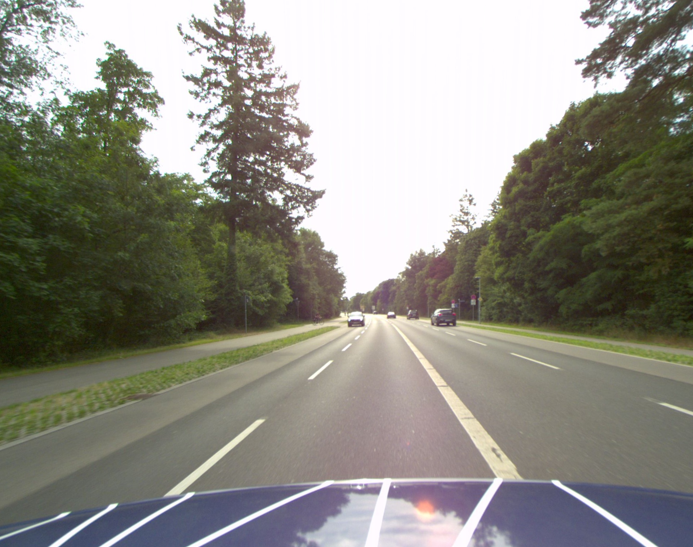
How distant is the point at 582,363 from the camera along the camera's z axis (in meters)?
8.15

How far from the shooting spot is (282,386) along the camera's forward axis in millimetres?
7776

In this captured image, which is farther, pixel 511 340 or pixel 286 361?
pixel 511 340

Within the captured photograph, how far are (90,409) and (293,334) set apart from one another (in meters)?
20.1

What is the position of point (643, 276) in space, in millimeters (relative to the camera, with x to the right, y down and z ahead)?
(15580, 104, 15442)

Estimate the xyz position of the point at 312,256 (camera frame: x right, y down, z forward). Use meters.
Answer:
(-6.41, -3.25, 70.63)

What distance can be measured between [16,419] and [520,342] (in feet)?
51.9

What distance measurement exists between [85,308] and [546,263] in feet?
87.3

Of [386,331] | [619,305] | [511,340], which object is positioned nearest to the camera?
[511,340]

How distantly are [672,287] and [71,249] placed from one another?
79.7ft

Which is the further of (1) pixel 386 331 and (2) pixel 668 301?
(1) pixel 386 331

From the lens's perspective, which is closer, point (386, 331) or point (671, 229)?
point (671, 229)

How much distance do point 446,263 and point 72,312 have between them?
6359 cm

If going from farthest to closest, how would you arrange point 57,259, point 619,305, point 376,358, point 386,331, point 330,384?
point 386,331 > point 619,305 > point 57,259 > point 376,358 > point 330,384

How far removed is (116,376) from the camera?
33.4ft

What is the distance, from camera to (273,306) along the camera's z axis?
34945 mm

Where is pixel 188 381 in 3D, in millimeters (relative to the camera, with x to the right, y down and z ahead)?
(-4167, 2939, 9133)

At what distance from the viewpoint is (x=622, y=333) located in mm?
15966

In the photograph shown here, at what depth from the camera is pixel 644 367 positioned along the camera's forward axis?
24.1 feet

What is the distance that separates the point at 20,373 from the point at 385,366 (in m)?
11.1

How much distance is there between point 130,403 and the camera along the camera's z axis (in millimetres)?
7172

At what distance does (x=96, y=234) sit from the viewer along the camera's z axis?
564 inches

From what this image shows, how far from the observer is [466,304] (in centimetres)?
5909
